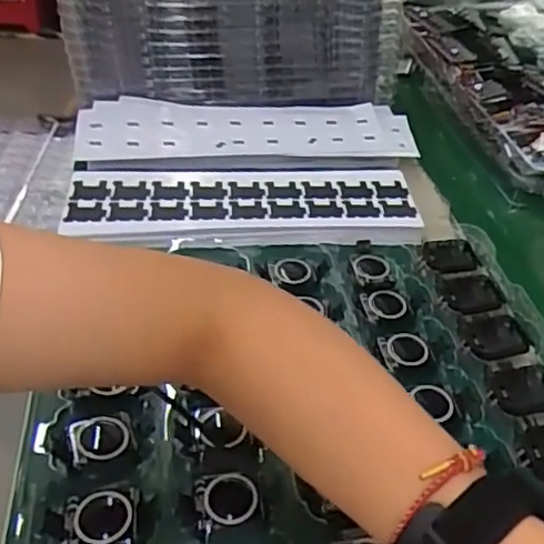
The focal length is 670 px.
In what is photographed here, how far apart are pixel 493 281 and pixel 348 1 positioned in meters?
0.333

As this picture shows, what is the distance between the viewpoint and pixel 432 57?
0.822 m

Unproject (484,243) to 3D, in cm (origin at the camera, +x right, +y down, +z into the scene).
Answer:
(17.5, -2.3, 54.1)

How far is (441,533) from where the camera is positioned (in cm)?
24.8

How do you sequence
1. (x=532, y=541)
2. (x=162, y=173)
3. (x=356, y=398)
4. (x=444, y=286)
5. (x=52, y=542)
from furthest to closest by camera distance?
(x=162, y=173) > (x=444, y=286) > (x=52, y=542) > (x=356, y=398) > (x=532, y=541)

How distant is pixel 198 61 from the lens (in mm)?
676

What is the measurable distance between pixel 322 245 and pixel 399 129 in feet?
0.690

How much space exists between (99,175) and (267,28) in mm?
229

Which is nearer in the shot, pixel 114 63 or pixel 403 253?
pixel 403 253

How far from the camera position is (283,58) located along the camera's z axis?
694mm

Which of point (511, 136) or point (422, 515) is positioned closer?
point (422, 515)

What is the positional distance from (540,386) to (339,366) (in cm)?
20.4

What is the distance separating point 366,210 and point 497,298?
0.470 ft

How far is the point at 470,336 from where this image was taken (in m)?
0.463

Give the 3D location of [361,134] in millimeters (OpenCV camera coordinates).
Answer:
(91, -140, 674)

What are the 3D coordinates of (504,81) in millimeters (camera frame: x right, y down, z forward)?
(277, -227, 769)

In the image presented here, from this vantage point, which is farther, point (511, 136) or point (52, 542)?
point (511, 136)

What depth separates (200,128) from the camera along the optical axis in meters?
0.667

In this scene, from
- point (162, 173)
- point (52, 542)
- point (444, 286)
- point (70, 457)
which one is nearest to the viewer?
point (52, 542)

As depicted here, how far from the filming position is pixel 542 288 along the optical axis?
0.733 meters

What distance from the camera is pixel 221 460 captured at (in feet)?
1.275

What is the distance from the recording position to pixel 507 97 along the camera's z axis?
28.62 inches

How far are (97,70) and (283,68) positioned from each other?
7.38 inches
